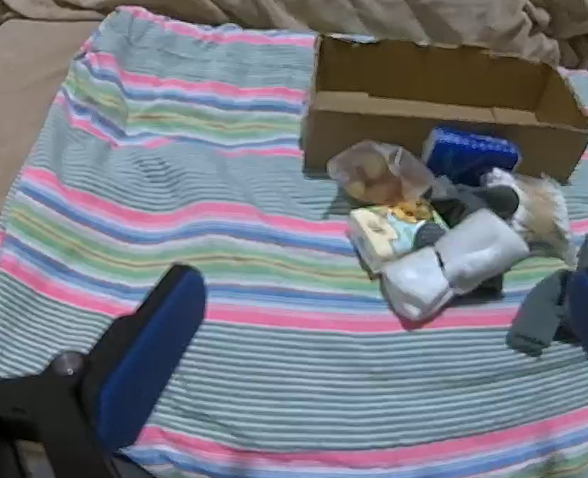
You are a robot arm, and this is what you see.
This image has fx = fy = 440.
What distance separates the spot at pixel (573,29) from the camera?
0.464 m.
Along the viewing direction, how far away is the spot at pixel (288,34)?
0.477 m.
Work out how far the spot at pixel (286,214) is from the camera's viewpoint.
0.334 m.
